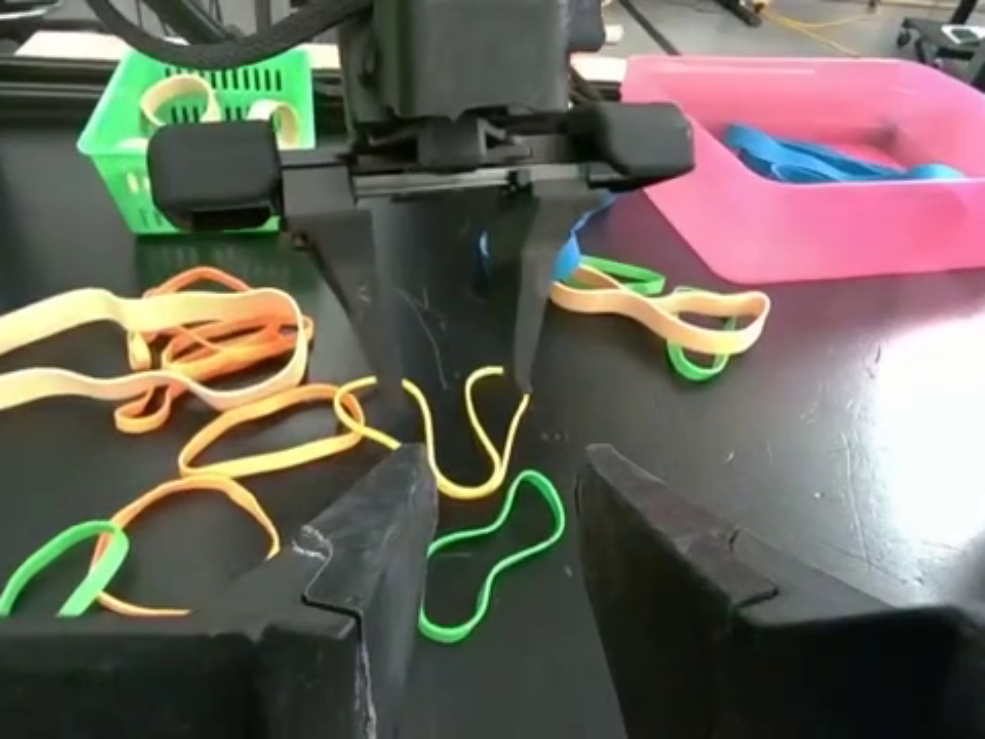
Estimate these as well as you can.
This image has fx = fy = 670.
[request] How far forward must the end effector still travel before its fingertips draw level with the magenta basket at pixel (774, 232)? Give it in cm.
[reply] It's 26.0 cm.
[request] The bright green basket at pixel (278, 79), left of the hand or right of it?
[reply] Looks like left.
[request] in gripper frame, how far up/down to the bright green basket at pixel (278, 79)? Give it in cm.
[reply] Move the gripper 7.8 cm up.
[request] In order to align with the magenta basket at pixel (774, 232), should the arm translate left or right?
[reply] Right, that's it.
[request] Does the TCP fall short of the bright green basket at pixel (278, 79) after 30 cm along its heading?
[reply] Yes.
